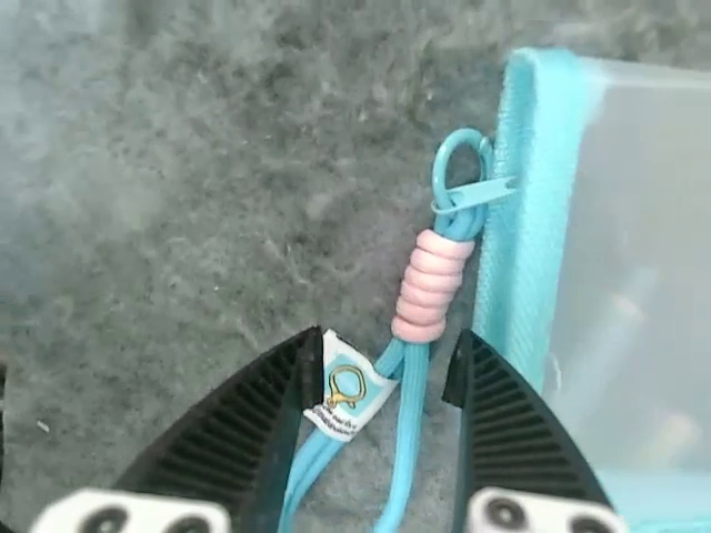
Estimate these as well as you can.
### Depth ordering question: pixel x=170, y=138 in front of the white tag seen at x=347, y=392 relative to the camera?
yep

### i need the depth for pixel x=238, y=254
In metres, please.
0.143 m

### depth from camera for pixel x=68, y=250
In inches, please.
5.6 in

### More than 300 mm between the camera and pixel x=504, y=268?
nope

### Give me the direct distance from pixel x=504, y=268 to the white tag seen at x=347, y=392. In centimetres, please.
6.1 cm

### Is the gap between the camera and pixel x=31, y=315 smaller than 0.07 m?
nope

